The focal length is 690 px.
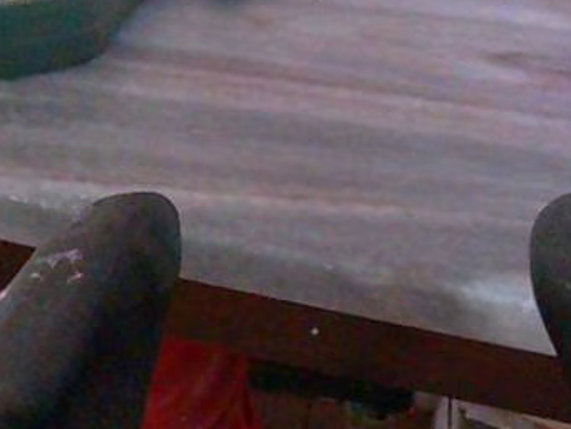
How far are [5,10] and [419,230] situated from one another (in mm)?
122

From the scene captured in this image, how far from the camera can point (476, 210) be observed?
172 mm

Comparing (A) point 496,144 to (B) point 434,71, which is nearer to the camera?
(A) point 496,144

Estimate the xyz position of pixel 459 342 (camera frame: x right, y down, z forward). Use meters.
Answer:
(0.040, 0.030, 0.157)

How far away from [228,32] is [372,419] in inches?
30.03

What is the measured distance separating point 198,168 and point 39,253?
0.310 feet

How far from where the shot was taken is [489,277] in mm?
155

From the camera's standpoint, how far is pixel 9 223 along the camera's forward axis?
0.163 meters

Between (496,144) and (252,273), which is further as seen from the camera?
(496,144)

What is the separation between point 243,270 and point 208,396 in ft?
1.102

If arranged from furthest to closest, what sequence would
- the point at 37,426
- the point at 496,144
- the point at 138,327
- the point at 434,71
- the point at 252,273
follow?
the point at 434,71 > the point at 496,144 > the point at 252,273 > the point at 138,327 > the point at 37,426

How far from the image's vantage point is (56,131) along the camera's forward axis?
177 millimetres

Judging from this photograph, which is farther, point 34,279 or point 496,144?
point 496,144

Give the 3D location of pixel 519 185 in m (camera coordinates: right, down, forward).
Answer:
(0.063, -0.008, 0.182)

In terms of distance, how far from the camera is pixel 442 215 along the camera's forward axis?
16.9 cm

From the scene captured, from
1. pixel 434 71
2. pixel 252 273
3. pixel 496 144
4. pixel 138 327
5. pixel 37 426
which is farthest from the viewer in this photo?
pixel 434 71

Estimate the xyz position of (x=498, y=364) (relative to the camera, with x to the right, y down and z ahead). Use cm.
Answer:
(5.0, 3.5, 15.9)

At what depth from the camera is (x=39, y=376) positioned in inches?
2.45

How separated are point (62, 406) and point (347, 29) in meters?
0.199

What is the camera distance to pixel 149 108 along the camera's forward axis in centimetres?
18.9

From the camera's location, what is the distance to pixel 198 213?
0.160 metres

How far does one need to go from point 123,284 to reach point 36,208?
3.59 inches

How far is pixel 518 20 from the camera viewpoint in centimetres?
26.3
